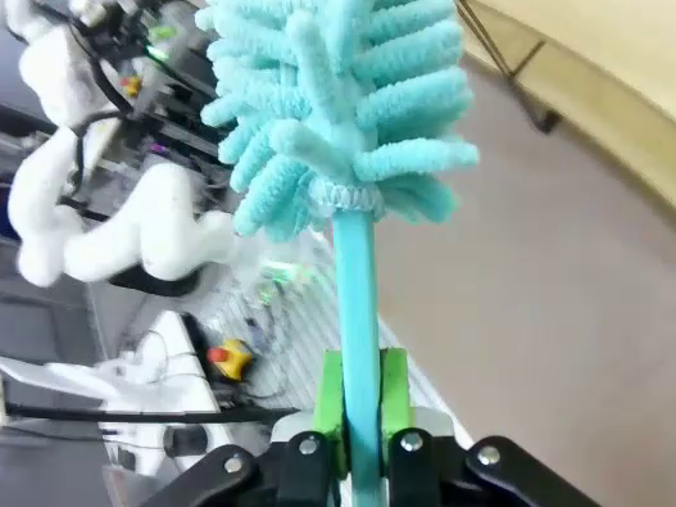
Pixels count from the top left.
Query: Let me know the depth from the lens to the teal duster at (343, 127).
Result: 11.2 centimeters.
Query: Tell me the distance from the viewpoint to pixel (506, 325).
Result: 65.6 centimeters.
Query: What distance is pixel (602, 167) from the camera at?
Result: 60.4 centimeters.
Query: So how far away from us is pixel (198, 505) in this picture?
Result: 9.4 centimeters.
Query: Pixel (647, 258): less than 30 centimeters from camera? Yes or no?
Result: No.
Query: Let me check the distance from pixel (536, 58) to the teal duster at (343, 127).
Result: 54.5 centimeters.
